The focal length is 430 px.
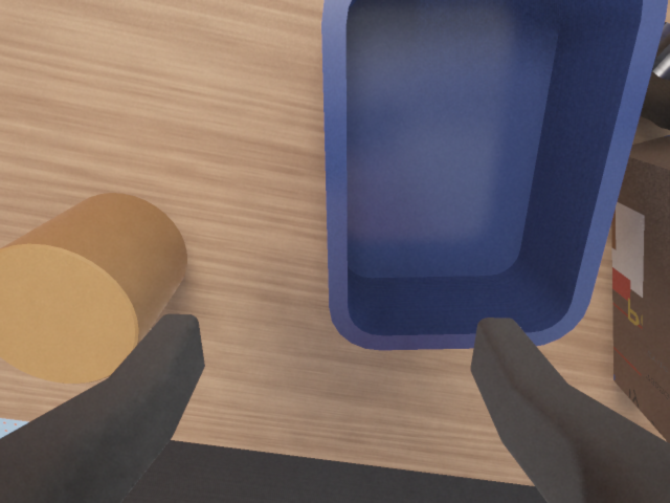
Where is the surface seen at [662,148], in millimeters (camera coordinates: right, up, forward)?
(133, 42, 174)

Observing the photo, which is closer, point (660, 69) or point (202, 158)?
point (660, 69)

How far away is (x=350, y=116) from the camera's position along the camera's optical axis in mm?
178

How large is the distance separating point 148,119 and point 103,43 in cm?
3.2

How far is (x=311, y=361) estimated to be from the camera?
23.4cm

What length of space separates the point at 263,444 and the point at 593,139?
0.766 feet

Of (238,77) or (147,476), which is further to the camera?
(147,476)

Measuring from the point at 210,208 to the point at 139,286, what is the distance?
0.177 feet

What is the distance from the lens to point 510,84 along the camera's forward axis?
0.174 m

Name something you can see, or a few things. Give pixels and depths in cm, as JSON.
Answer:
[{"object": "bin", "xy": [475, 160], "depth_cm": 18.6}, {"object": "cylinder", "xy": [87, 287], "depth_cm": 14.6}]

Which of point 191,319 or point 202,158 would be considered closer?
point 191,319

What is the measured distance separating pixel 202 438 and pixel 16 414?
0.107 metres

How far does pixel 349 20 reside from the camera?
0.537 ft

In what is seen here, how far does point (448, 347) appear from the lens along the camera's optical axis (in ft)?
0.553

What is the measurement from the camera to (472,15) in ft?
0.536

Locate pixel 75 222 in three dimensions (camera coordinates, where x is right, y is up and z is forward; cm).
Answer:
(-9.6, 1.1, 15.9)

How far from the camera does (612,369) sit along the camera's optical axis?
0.238 meters

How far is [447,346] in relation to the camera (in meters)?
0.168
